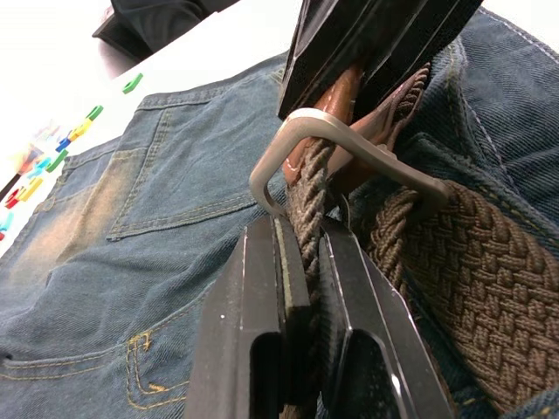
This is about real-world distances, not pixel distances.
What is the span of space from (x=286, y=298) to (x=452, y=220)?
61 mm

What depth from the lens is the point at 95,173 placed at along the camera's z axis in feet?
1.342

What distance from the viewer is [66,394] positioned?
0.197 m

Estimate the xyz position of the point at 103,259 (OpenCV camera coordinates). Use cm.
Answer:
(-12.9, 3.8, 25.6)

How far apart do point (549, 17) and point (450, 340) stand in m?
0.172

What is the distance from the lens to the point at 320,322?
0.067 metres

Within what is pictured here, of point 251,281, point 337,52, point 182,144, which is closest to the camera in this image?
point 251,281

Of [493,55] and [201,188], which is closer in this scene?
[493,55]

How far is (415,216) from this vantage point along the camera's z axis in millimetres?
99

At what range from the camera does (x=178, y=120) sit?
0.335 m

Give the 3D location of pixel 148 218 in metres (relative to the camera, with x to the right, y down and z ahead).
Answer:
(-0.097, 0.008, 0.261)

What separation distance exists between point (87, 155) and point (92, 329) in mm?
327

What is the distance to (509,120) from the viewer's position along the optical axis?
0.136 metres

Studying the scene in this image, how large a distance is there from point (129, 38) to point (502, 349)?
3.465 feet

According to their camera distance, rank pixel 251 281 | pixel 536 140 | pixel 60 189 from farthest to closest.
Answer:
pixel 60 189
pixel 536 140
pixel 251 281

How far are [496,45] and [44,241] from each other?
0.431m

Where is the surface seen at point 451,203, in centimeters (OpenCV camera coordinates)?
(5.1, -0.1, 9.9)

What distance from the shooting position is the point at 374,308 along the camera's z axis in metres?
0.060

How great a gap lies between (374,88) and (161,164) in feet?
0.804

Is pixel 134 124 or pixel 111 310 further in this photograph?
pixel 134 124

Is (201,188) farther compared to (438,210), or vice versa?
(201,188)

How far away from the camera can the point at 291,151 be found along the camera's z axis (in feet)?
0.285

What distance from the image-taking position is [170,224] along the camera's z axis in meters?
0.240
